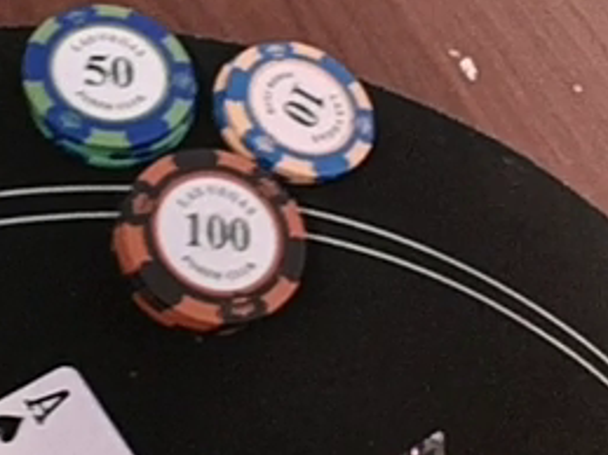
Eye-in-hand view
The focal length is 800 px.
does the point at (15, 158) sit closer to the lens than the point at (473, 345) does Yes.
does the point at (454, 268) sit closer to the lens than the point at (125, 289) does No.
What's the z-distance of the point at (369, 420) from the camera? Approx. 175 millimeters.
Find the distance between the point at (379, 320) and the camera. Approx. 188 millimeters.
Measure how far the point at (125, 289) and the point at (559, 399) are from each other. Approx. 116 millimeters.
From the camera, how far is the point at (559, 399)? Approx. 201 millimeters.
